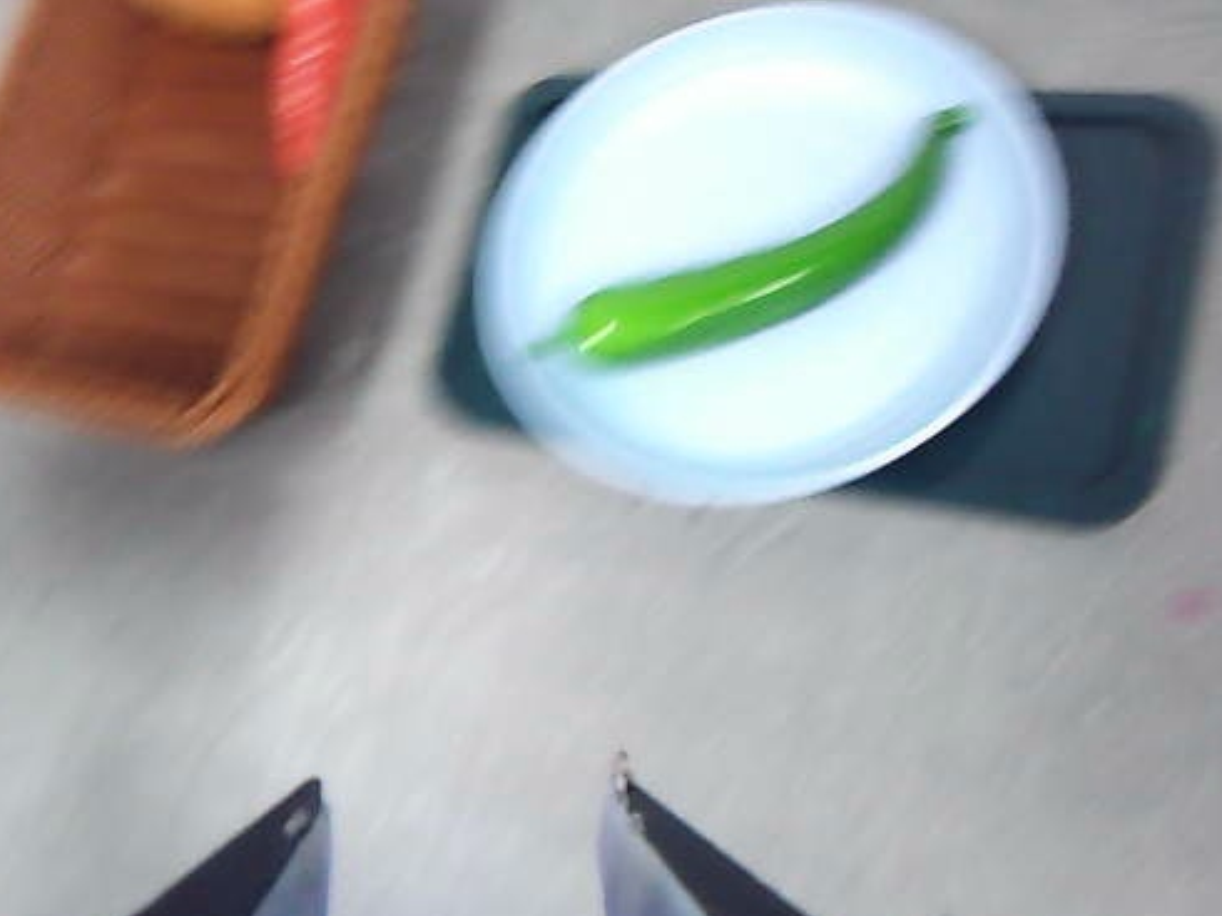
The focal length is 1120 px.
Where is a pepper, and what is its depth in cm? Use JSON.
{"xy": [650, 319], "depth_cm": 40.6}
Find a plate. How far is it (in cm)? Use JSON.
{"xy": [755, 123], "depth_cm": 44.4}
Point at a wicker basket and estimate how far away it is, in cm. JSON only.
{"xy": [118, 272], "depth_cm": 52.5}
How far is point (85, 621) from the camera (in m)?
0.496
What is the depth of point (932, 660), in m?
0.377
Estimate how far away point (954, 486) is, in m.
0.385
